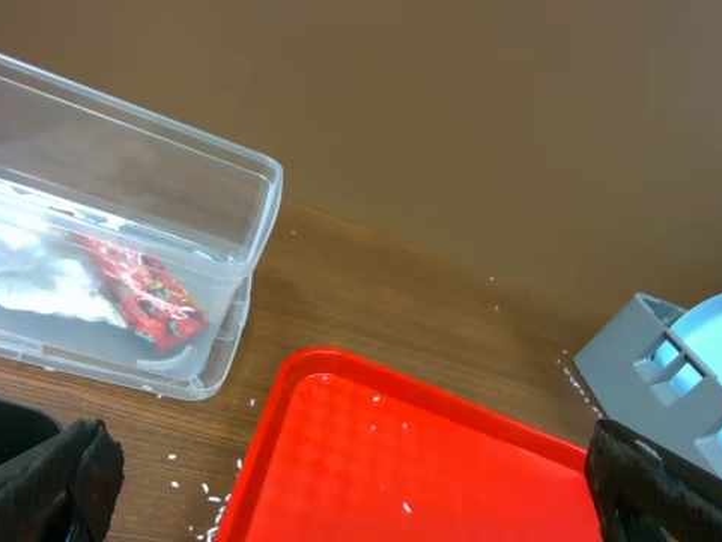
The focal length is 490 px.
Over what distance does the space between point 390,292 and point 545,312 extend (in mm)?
243

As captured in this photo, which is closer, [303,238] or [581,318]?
[303,238]

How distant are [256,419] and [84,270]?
15.0 centimetres

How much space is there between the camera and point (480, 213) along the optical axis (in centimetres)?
63.0

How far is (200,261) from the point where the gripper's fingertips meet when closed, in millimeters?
176

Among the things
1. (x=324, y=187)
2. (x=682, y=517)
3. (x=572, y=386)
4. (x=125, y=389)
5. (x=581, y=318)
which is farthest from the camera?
(x=581, y=318)

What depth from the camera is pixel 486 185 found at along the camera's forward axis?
0.61 meters

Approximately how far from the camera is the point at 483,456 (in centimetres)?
36.2

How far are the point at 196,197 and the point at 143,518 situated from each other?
0.26 m

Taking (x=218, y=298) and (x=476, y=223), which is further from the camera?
(x=476, y=223)

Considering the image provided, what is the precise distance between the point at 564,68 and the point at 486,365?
1.115 feet

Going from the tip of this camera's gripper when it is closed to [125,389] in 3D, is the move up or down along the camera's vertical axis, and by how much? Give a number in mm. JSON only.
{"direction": "down", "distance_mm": 36}

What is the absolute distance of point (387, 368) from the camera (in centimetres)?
37.7

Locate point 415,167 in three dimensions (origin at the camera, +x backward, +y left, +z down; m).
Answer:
(-0.595, -0.066, -0.125)

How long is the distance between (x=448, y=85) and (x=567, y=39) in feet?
0.44

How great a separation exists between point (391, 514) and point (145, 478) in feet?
0.46

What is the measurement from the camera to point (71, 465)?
79 mm

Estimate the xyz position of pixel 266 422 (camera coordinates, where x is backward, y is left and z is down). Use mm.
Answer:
(-289, 56, 90)

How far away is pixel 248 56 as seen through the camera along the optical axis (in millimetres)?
520

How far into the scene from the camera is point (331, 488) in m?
0.29

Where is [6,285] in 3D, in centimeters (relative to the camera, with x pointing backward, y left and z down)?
(-28.9, 21.4, 0.9)

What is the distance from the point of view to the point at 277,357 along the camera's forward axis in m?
0.36

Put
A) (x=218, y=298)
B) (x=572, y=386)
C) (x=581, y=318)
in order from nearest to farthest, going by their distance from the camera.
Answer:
(x=218, y=298), (x=572, y=386), (x=581, y=318)

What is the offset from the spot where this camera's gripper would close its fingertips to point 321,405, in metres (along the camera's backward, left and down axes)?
(-0.243, 0.025, 0.059)

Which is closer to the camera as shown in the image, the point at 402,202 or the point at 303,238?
the point at 303,238

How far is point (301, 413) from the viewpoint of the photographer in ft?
1.07

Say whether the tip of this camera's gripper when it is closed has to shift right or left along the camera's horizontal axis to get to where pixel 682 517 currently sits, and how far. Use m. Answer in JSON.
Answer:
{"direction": "right", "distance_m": 0.048}
